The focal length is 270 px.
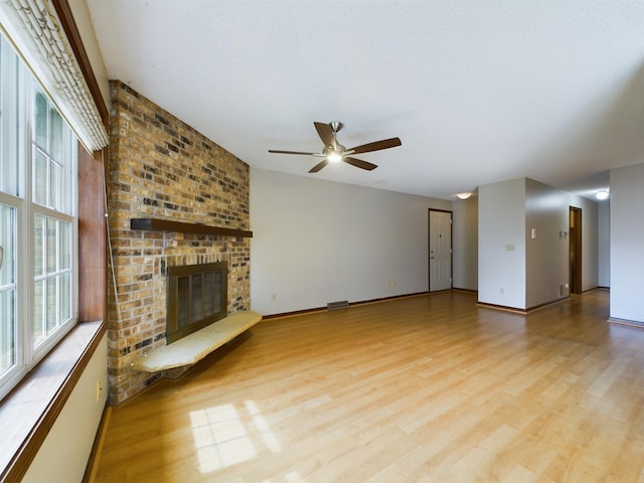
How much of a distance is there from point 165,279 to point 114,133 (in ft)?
4.00

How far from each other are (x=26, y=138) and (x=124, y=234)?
1022 mm

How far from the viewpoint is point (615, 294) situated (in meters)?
4.21

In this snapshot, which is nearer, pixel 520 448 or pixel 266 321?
pixel 520 448

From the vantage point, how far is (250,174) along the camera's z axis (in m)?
4.19

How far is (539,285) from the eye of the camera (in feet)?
16.7

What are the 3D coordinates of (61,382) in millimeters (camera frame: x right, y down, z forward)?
(-1107, 602, 1161)

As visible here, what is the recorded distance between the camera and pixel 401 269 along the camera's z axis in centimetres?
626

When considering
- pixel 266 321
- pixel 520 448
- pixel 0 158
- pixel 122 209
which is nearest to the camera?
pixel 0 158

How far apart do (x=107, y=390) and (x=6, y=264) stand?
57.8 inches

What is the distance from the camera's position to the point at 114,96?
80.4 inches

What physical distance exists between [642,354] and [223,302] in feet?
15.7

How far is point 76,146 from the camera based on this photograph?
184 cm

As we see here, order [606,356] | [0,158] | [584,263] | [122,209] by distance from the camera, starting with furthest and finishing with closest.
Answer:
1. [584,263]
2. [606,356]
3. [122,209]
4. [0,158]

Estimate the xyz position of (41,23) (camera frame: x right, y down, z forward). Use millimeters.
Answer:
(-910, -707, 886)

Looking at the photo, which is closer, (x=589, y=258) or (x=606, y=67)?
(x=606, y=67)

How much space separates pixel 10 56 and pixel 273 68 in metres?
1.29

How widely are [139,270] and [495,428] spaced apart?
2.84 meters

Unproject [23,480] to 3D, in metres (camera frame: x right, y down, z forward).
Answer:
(-0.91, 0.73, 0.83)

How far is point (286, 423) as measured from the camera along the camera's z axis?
187cm

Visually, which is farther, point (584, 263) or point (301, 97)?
point (584, 263)

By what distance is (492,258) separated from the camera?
17.1 ft

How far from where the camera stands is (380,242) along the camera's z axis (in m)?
5.88
